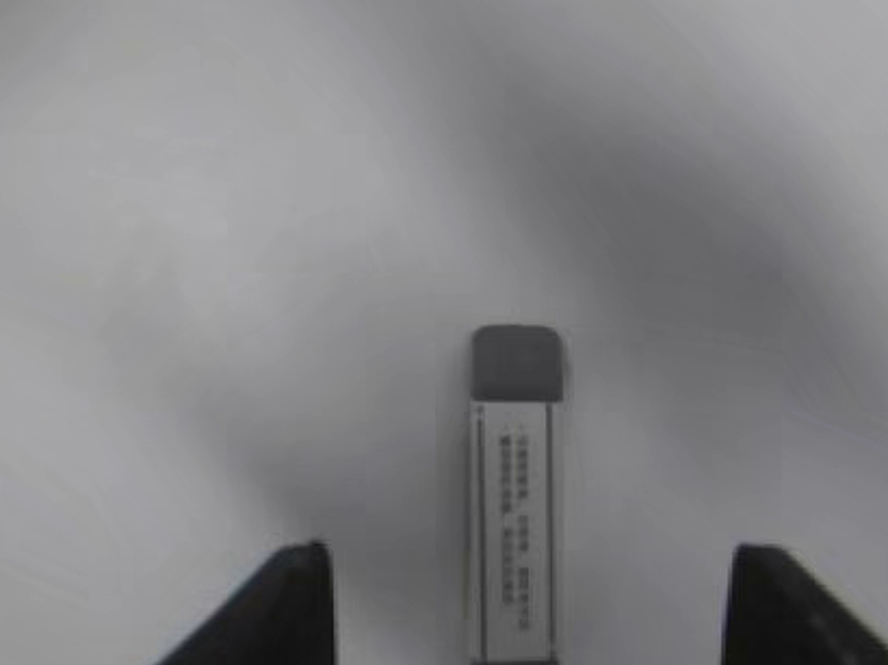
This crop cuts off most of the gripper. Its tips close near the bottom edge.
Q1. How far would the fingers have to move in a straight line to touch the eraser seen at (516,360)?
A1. It's 8.1 cm.

